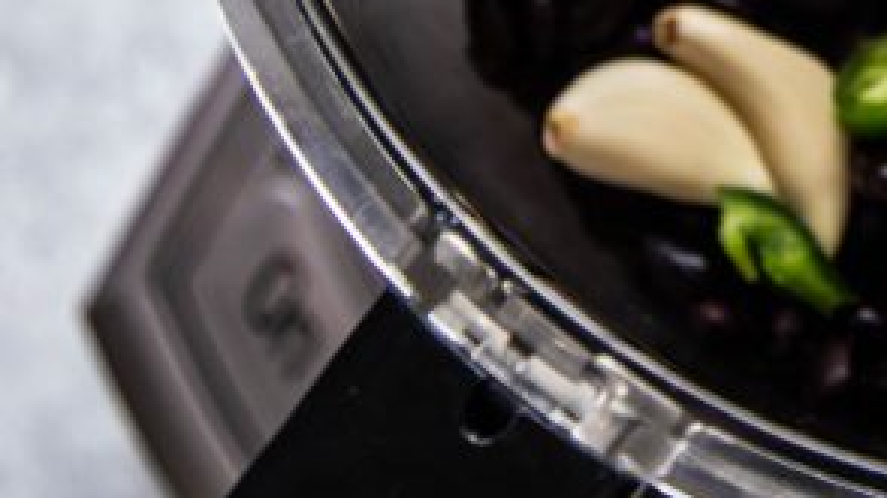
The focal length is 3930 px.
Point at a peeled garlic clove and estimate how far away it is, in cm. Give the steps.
Position in the image: (770, 107)
Opposite edges: (695, 7), (846, 221)
Size in the image = √((846 − 695)² + (221 − 7)²) = 262 px
Real size ≈ 3.3 cm
Distance from the camera = focal length × real size ÷ size in the image = 3930 × 3.3 ÷ 262 = 49.5 cm
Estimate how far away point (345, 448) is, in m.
0.445
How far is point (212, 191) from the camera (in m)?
0.542
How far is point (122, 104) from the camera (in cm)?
61.1
